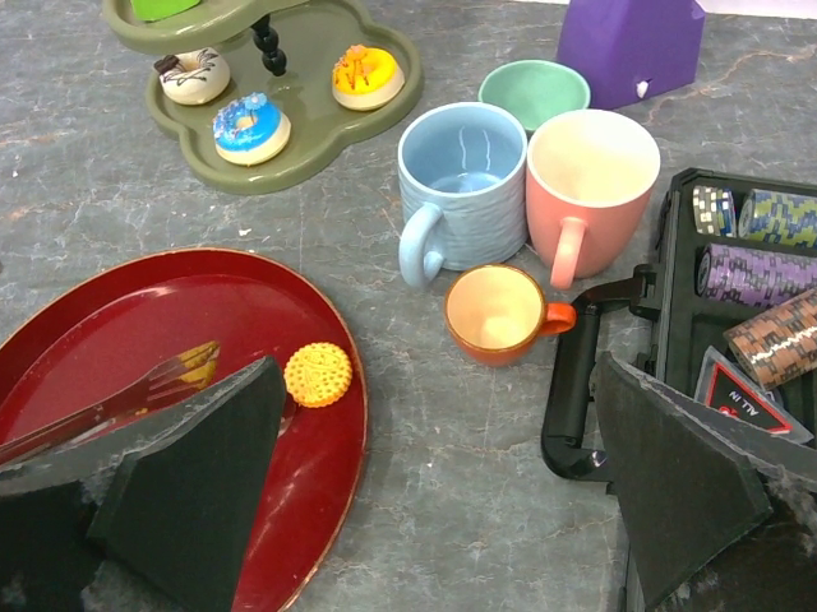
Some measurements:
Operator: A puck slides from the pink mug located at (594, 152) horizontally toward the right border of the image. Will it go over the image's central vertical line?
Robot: no
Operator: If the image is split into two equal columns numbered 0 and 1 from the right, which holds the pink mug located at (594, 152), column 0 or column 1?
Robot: column 0
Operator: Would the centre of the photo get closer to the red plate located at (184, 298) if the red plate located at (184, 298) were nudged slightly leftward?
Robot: no
